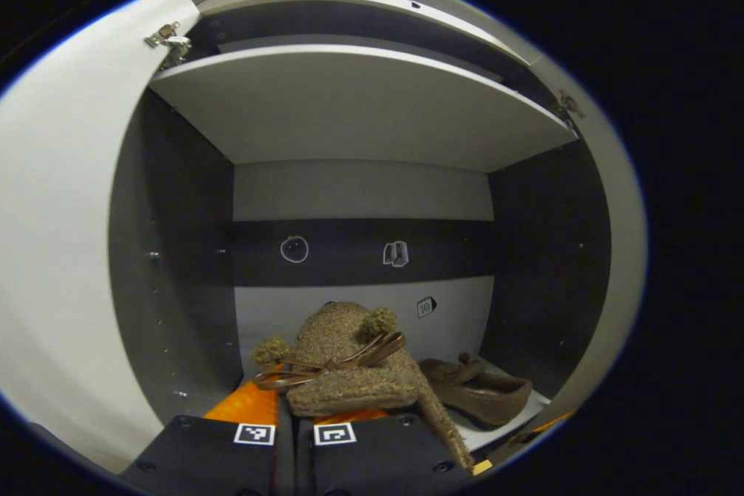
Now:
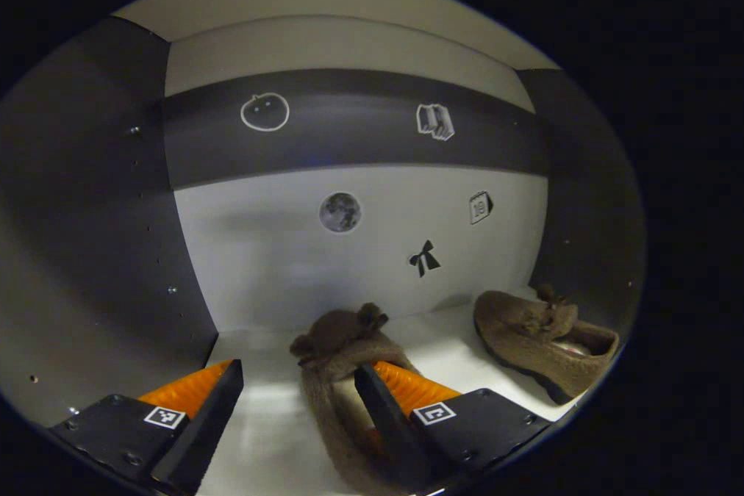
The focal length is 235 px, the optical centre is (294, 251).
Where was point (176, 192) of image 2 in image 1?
[236, 288]
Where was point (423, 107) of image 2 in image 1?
[389, 245]
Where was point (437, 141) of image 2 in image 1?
[396, 268]
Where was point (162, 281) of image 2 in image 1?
[225, 338]
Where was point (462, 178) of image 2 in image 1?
[412, 289]
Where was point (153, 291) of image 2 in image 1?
[220, 343]
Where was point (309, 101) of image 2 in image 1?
[320, 241]
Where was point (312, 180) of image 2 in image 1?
[317, 292]
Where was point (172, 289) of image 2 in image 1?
[229, 343]
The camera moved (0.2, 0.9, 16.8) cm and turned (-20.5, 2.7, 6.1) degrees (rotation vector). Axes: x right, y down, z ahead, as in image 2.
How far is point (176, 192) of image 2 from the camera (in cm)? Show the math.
Same point in image 1: (236, 288)
Lens distortion: too large to triangulate
Estimated depth ≈ 20.2 cm
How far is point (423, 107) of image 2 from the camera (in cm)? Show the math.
Same point in image 1: (389, 245)
Lens distortion: too large to triangulate
Estimated depth ≈ 15.9 cm
